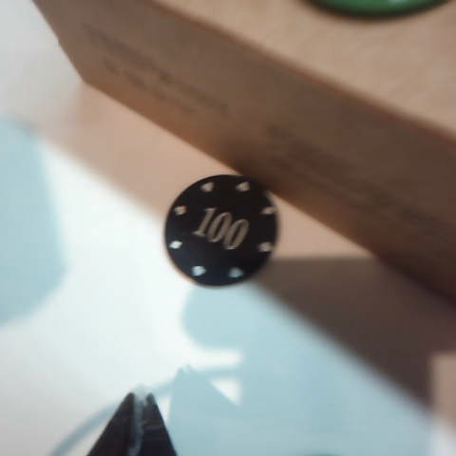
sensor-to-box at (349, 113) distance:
80 mm
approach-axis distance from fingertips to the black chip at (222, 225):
60 mm
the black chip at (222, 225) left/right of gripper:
Right
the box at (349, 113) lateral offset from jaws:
40 mm to the right
